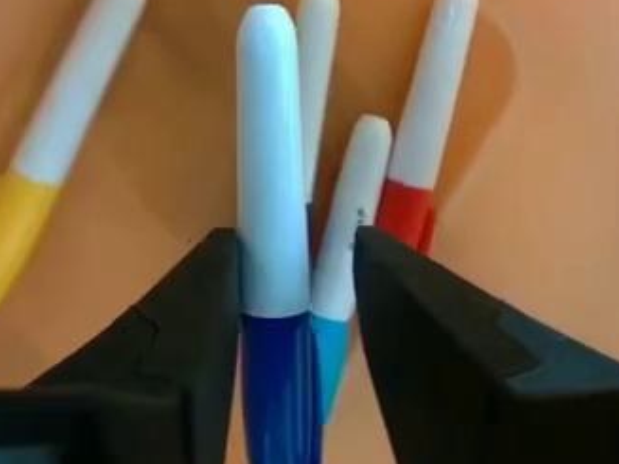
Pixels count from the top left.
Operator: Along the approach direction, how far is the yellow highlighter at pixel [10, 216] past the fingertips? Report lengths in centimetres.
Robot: 3.0 cm
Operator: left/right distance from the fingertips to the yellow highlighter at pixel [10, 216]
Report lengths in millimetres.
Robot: 65 mm left
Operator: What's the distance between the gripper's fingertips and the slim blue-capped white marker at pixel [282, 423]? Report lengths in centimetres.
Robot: 2.7 cm
